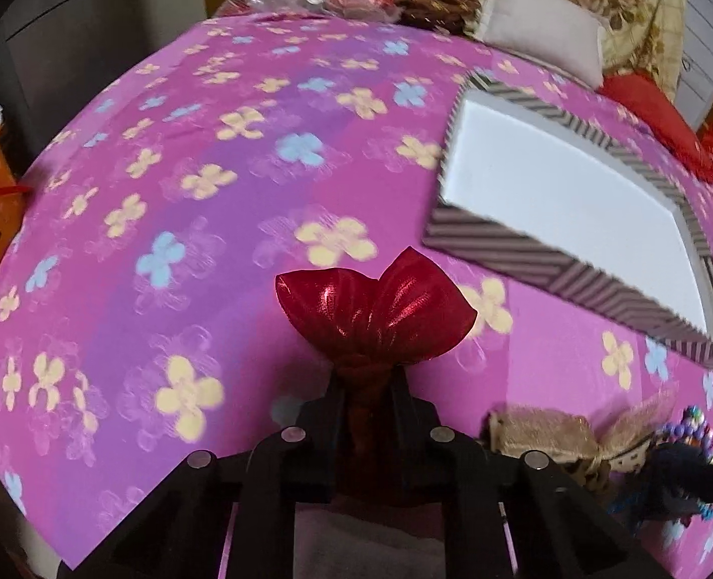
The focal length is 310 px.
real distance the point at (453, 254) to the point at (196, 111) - 29.3 centimetres
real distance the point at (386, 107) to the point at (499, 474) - 28.7 centimetres
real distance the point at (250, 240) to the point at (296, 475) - 13.9 centimetres
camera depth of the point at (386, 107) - 25.1 centimetres
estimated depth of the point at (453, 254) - 16.8 centimetres
